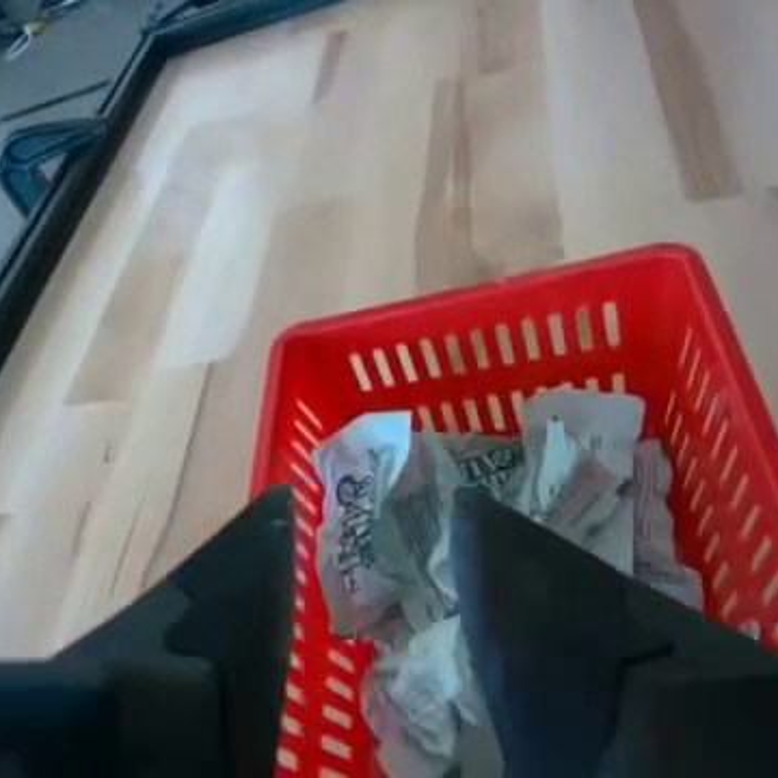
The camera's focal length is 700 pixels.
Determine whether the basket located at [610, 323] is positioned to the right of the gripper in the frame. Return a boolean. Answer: True
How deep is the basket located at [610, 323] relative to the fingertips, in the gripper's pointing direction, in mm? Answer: 89
